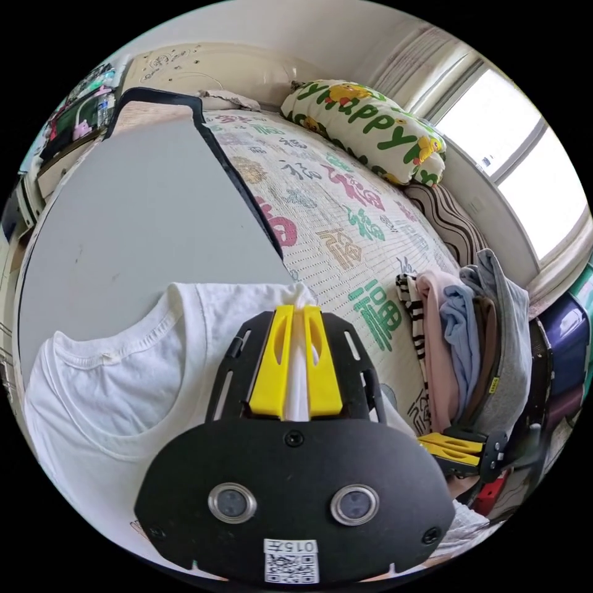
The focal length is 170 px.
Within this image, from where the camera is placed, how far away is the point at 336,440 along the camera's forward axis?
1.72 inches

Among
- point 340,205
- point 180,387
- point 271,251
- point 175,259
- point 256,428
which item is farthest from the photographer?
point 340,205

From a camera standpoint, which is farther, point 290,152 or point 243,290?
point 290,152

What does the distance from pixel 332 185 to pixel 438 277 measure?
13.17 inches

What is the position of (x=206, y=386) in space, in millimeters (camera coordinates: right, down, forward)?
(-74, 67, 116)

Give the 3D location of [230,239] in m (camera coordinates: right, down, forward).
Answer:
(-0.083, -0.075, 0.190)

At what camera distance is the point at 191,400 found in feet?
0.350

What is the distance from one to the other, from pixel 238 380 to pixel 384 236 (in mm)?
414

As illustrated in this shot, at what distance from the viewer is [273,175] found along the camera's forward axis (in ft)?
1.028

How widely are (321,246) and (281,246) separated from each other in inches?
2.59

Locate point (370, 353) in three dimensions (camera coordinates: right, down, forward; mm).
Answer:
(94, 66, 212)

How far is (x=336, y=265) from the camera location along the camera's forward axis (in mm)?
252

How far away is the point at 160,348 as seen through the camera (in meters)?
0.112

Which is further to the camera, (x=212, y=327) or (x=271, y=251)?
(x=271, y=251)

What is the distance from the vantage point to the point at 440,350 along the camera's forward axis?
8.27 inches

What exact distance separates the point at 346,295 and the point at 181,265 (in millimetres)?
207

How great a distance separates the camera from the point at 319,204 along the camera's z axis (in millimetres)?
312

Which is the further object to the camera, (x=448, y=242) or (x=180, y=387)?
(x=448, y=242)

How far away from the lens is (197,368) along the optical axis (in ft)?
0.390

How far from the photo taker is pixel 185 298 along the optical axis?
132 millimetres

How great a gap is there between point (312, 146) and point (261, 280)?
711 millimetres

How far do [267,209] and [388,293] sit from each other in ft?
0.801

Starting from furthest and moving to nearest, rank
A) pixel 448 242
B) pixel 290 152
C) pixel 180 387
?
pixel 448 242 > pixel 290 152 > pixel 180 387
